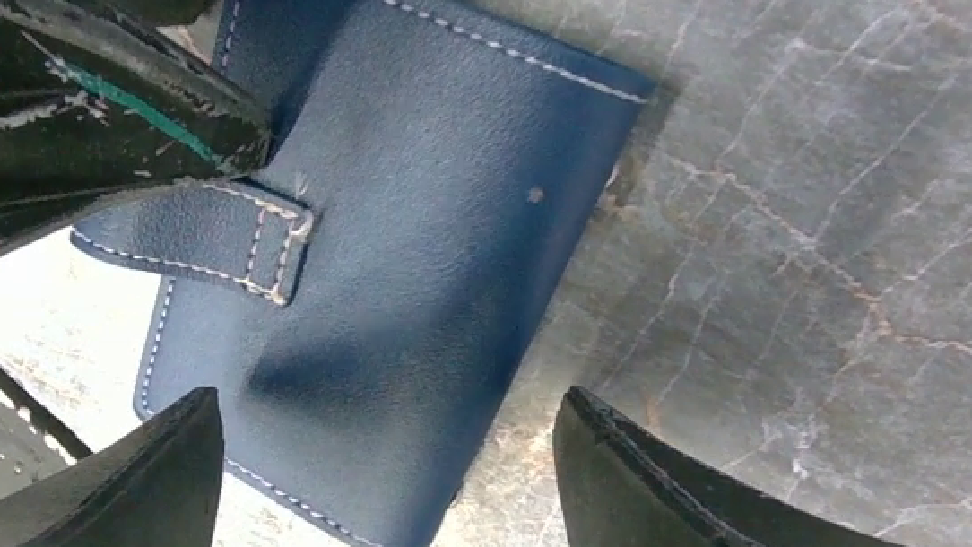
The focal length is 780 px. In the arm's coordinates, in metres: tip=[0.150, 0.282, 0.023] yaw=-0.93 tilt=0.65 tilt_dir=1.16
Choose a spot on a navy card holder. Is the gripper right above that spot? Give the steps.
Navy card holder: at (359, 268)
Going straight down, the gripper lands at: (387, 401)
Gap right in the image ~ -0.006 m
Gap up in the image ~ 0.026 m
Image right, in the arm's axes = (cos(yaw), sin(yaw)) = (cos(-0.93), sin(-0.93)) = (0.598, -0.802)
Image up, in the arm's axes = (-sin(yaw), cos(yaw)) = (0.802, 0.598)
Move = gap right * image right + gap up * image up = -0.006 * (0.598, -0.802) + 0.026 * (0.802, 0.598) = (0.017, 0.020) m
Goal = tip + move = (0.150, 0.282) + (0.017, 0.020) = (0.167, 0.302) m
Length of the move = sqrt(0.017**2 + 0.020**2) = 0.026 m
Lined up (within 0.02 m)? 0.026 >= 0.02, so no
